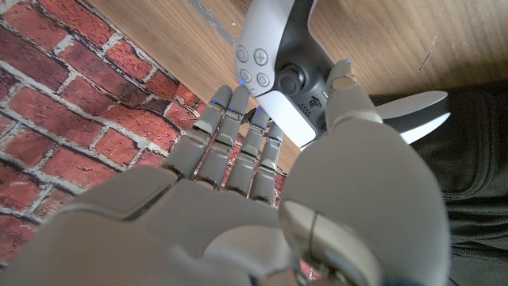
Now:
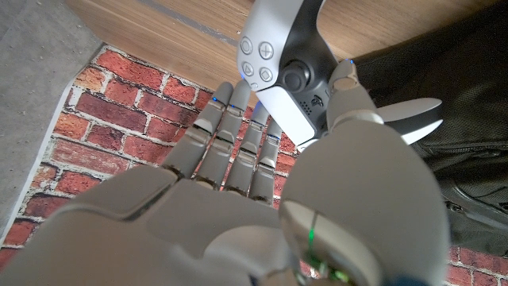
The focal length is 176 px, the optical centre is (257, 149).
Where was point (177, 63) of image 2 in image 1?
[140, 26]
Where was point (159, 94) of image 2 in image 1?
[100, 53]
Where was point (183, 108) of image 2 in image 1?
[129, 82]
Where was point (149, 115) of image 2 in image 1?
[74, 73]
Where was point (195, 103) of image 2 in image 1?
[147, 83]
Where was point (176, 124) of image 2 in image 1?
[112, 97]
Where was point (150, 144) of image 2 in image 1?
[62, 111]
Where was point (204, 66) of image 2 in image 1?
[175, 44]
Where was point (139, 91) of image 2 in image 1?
[68, 37]
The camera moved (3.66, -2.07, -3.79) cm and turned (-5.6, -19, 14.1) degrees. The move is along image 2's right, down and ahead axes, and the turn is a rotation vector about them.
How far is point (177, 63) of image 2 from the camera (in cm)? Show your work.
Same point in image 1: (140, 26)
Lens distortion: small, but non-square pixels can throw off triangulation
Estimated depth ≈ 48.1 cm
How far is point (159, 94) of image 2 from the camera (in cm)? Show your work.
Same point in image 1: (100, 53)
Lens distortion: small, but non-square pixels can throw off triangulation
Estimated depth ≈ 56.2 cm
